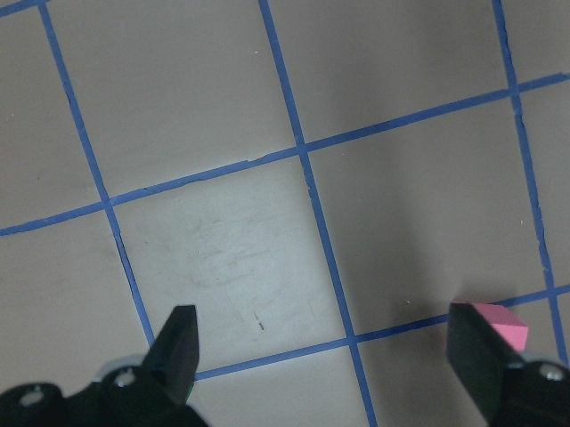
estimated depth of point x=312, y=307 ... 49.7 cm
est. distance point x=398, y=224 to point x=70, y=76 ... 40.8 cm
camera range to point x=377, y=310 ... 49.4 cm
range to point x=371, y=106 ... 46.0 cm
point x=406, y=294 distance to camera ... 49.0 cm
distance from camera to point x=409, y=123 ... 46.1 cm
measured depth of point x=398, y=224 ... 47.8 cm
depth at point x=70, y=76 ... 46.8 cm
